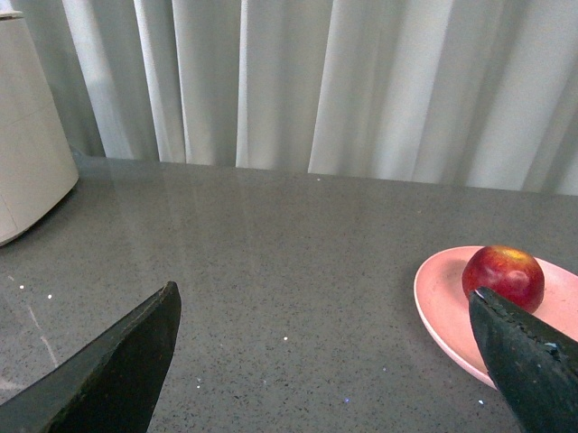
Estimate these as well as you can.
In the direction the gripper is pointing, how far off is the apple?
Around 23.1 centimeters
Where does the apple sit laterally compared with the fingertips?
Right by 22.1 centimeters
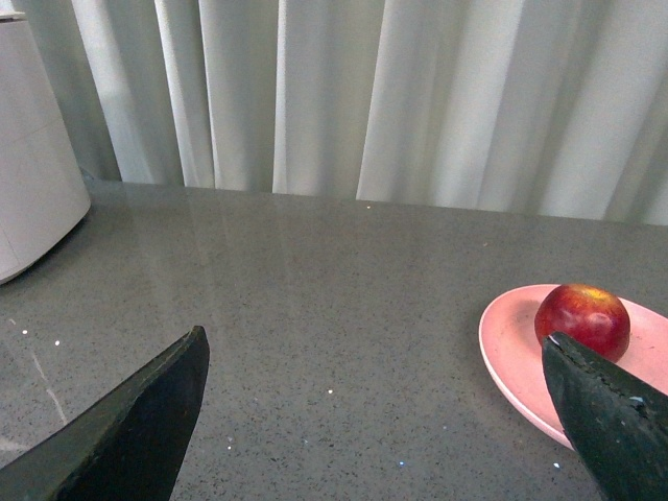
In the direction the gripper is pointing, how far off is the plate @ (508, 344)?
Around 25.0 centimeters
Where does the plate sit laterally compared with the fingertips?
Right by 17.4 centimeters
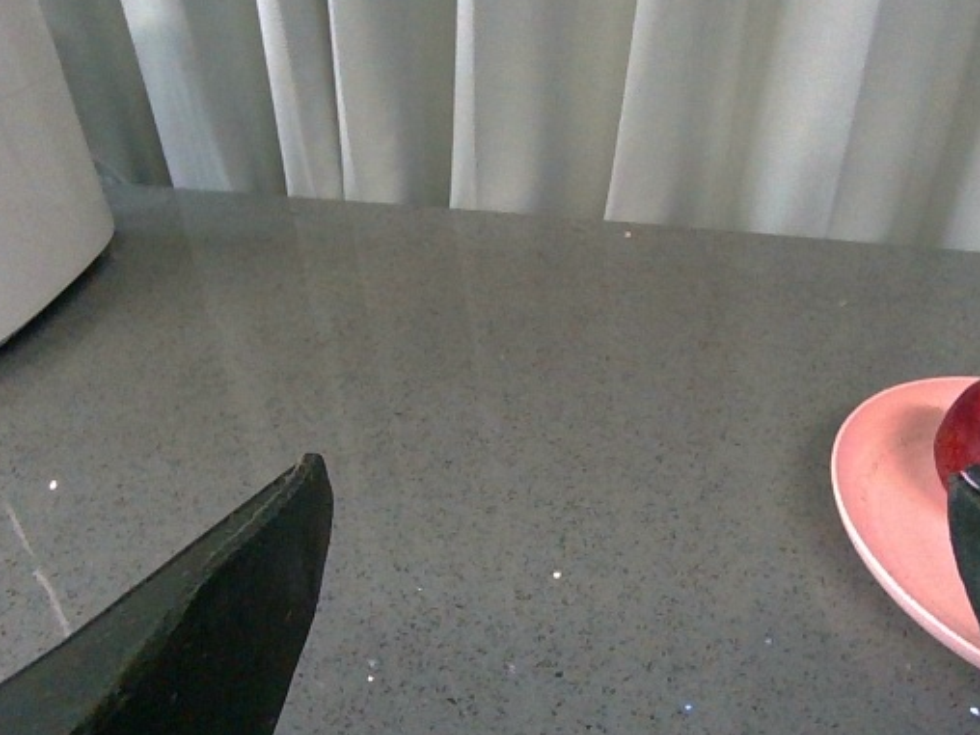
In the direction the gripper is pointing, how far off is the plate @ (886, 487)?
Around 25.2 centimeters
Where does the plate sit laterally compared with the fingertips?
Right by 17.5 centimeters
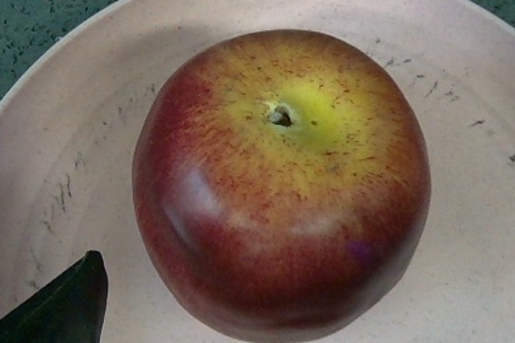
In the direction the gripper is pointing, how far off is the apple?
Around 1.8 centimeters
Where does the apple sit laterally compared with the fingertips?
Left by 0.5 centimeters
